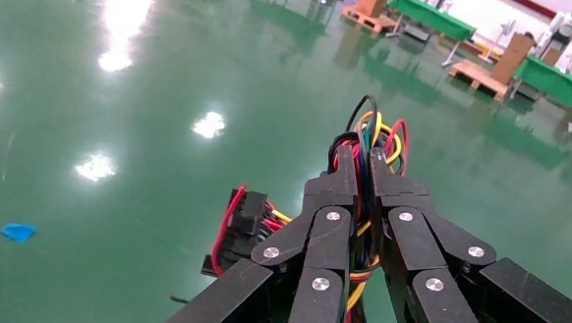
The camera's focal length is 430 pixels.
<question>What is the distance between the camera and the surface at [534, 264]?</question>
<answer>255.1 cm</answer>
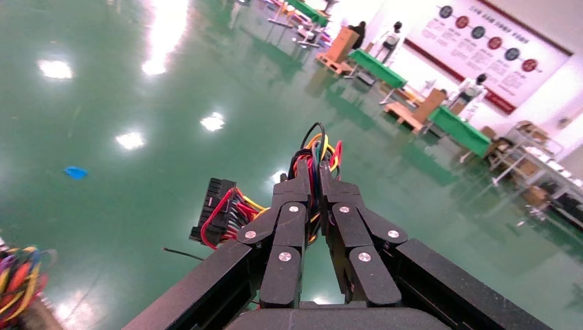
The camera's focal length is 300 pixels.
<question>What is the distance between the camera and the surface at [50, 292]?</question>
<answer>107.2 cm</answer>
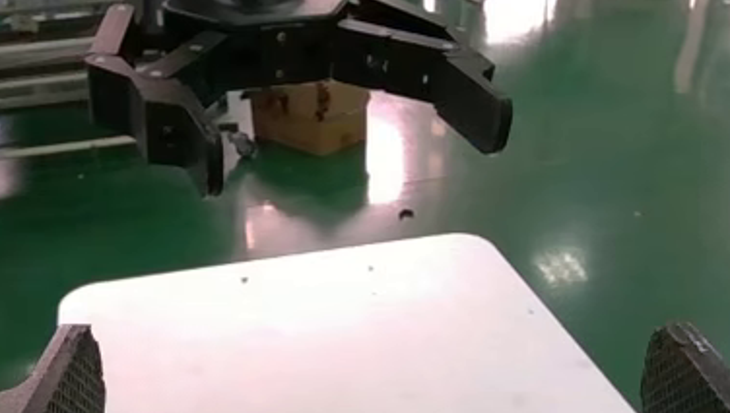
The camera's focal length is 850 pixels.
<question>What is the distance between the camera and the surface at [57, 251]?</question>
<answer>253.9 cm</answer>
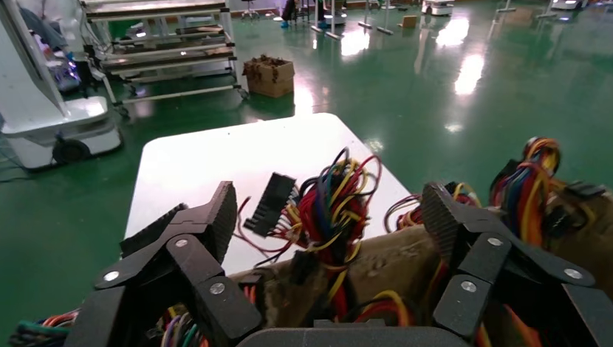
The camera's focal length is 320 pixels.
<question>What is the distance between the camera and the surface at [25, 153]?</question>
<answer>187.9 cm</answer>
